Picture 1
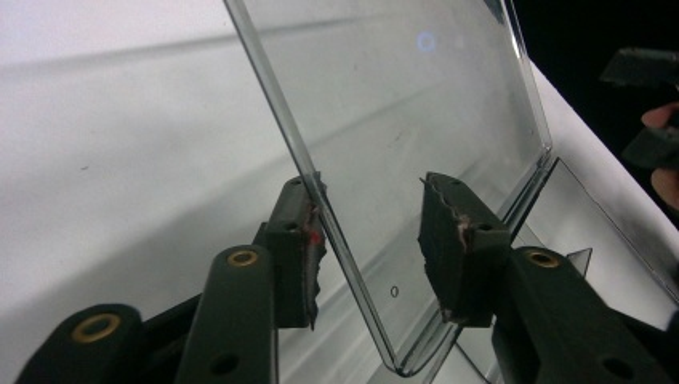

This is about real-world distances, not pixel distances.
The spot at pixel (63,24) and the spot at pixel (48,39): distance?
0.010m

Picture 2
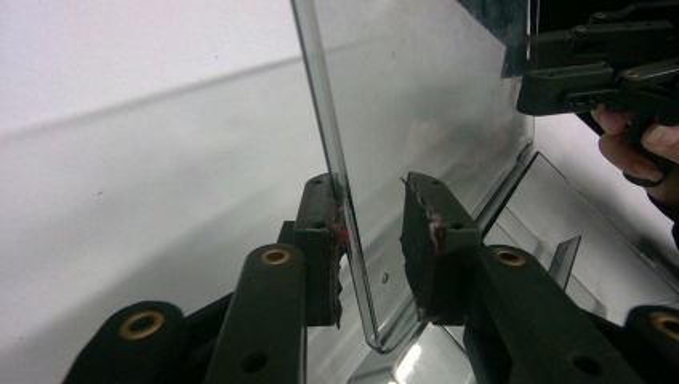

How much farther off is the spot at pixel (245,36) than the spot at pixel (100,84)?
0.063m

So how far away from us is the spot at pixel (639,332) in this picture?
0.057m

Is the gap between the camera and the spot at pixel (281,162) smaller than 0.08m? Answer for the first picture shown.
no

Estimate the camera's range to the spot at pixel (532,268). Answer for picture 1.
0.066m

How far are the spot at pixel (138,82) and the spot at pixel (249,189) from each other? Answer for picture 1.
0.063m

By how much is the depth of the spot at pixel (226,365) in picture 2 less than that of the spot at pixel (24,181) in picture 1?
0.061m

